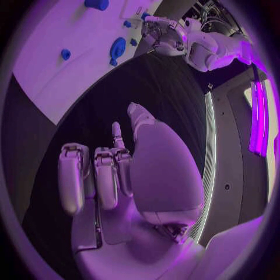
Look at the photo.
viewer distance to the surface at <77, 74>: 12.8 cm
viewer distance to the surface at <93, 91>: 23.0 cm
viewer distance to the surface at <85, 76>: 15.8 cm
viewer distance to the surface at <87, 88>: 20.0 cm
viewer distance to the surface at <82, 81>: 15.8 cm
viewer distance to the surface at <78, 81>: 14.6 cm
